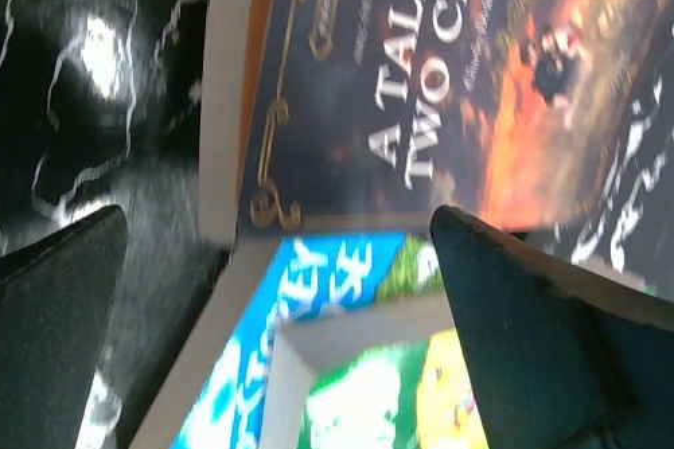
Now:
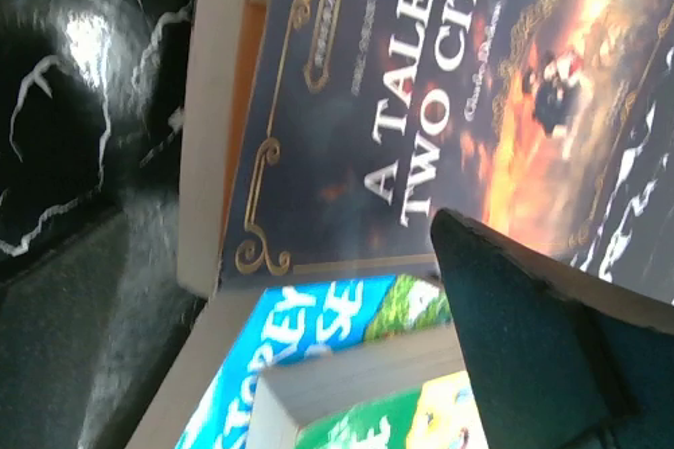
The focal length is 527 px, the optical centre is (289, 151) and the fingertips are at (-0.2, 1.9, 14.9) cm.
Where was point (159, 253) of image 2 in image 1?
[182, 216]
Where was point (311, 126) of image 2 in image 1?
[317, 90]
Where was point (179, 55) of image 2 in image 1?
[196, 33]
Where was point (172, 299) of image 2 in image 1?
[196, 259]
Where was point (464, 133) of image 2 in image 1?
[465, 101]
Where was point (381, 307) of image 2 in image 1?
[391, 269]
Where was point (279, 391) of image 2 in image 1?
[295, 343]
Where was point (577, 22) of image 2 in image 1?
out of view
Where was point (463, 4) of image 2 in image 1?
out of view
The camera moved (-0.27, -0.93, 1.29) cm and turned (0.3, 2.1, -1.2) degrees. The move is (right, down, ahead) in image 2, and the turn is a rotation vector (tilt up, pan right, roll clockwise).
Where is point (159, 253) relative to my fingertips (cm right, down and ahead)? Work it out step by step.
In image 1: (182, 216)
Lens distortion: small
With the camera's turn undone = (182, 216) rotated by (-0.3, -2.1, 1.2) degrees = (160, 217)
Disparity in y = 217 - 253 = -36 px
Pixels from centre = 217 - 151 = 66 px
Depth = (focal length · move down - pixels from centre · move ahead) / disparity = (527 · (-0.93) - 66 · 1.29) / (-36) = (-490.11 - 85.14) / (-36) = -575.25 / (-36) = 16.0 cm
Right of the camera = (x - centre x) · depth / focal length = (159 - 289) · 16.0 / 527 = -3.9 cm
Down from the camera = (y - centre y) · depth / focal length = (253 - 151) · 16.0 / 527 = 3.1 cm
From the fingertips = (right, down, depth) - fingertips = (-3.9, 3.1, 16.0) - (-0.2, 1.9, 14.9) = (-3.7, 1.2, 1.1) cm
Is that point where the fingertips would close? maybe
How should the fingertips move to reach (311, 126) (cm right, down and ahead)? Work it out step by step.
In image 1: (317, 90)
Lens distortion: small
With the camera's turn undone = (317, 90) rotated by (-0.3, -2.1, 1.2) degrees = (299, 93)
Disparity in y = 93 - 126 = -33 px
Pixels from centre = 93 - 151 = -58 px
Depth = (focal length · move down - pixels from centre · move ahead) / disparity = (527 · (-0.93) - (-58) · 1.29) / (-33) = (-490.11 - (-74.82)) / (-33) = -415.29 / (-33) = 12.6 cm
Right of the camera = (x - centre x) · depth / focal length = (311 - 289) · 12.6 / 527 = 0.5 cm
Down from the camera = (y - centre y) · depth / focal length = (126 - 151) · 12.6 / 527 = -0.6 cm
From the fingertips = (right, down, depth) - fingertips = (0.5, -0.6, 12.6) - (-0.2, 1.9, 14.9) = (0.7, -2.5, -2.3) cm
Is that point where the fingertips would close? no
